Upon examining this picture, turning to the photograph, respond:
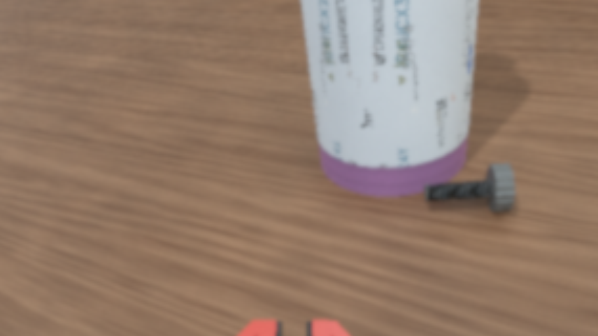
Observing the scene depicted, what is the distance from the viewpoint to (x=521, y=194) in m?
0.224

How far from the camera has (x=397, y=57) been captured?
201 millimetres

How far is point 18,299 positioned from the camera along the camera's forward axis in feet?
0.682

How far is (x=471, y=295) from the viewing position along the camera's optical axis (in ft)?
0.590

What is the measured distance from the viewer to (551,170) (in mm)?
235

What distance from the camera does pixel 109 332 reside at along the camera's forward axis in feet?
0.610

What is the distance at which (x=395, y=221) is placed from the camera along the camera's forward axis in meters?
0.219

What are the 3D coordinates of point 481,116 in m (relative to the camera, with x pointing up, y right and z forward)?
(0.025, 0.094, 0.283)

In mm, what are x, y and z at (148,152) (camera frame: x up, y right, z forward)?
(7, -84, 298)

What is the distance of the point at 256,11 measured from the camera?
49.3cm
